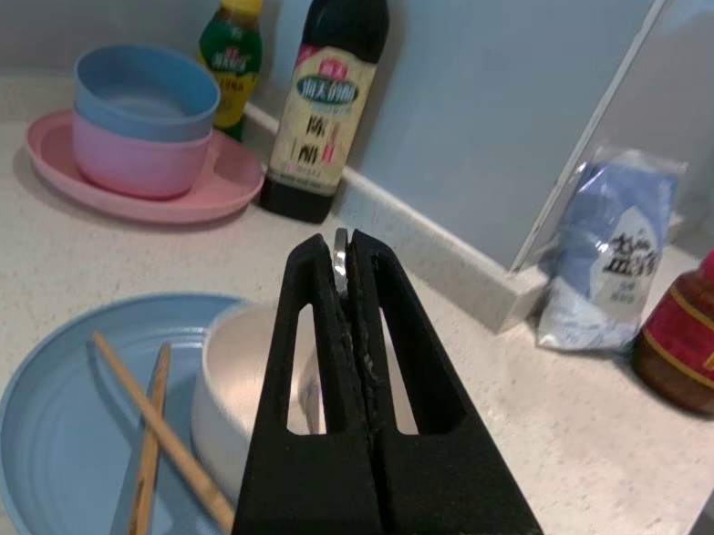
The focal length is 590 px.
(1) Would rotating the camera to the right push the pink plate located at (227, 187) further from the centre of view?
A: no
B: yes
Solution: B
(2) Which side of the photo is the pink plate located at (227, 187) on, right or left?
A: left
B: right
Solution: A
